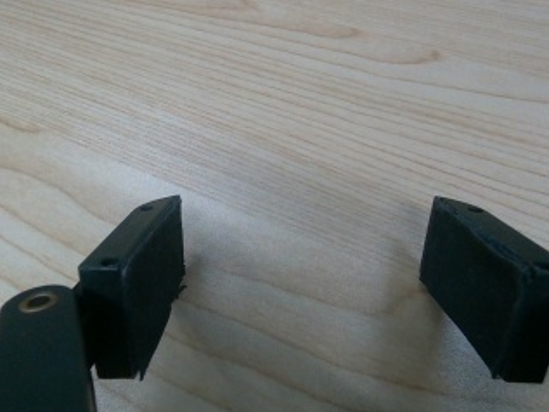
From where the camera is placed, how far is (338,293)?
10.3 cm

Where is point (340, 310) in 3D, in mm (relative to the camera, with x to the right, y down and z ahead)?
(18, 28, 101)

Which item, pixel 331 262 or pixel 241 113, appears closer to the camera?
pixel 331 262

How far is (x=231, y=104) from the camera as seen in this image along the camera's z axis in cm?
13.5

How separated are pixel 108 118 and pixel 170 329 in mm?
79

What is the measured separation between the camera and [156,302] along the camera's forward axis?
7.6cm

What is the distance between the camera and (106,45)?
150mm

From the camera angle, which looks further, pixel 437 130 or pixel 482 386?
pixel 437 130

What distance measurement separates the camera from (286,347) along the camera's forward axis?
0.097 metres

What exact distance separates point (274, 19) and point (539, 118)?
10.8 cm

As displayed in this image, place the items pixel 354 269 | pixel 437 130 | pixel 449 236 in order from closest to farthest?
1. pixel 449 236
2. pixel 354 269
3. pixel 437 130

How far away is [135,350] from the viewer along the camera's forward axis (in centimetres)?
6.7

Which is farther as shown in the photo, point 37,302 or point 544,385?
point 544,385

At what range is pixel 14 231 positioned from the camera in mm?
111

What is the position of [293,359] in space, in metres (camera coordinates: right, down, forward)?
(0.005, 0.039, 0.095)

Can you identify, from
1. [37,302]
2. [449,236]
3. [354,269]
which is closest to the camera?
[37,302]

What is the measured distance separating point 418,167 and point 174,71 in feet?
0.314

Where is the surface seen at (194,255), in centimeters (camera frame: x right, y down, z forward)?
(-2.3, 1.4, 10.8)

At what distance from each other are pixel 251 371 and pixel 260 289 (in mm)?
21

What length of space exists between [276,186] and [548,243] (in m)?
0.082

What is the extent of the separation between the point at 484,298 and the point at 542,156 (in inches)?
3.17

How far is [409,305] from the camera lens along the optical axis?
10.2 cm

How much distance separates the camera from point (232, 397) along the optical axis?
0.298 ft
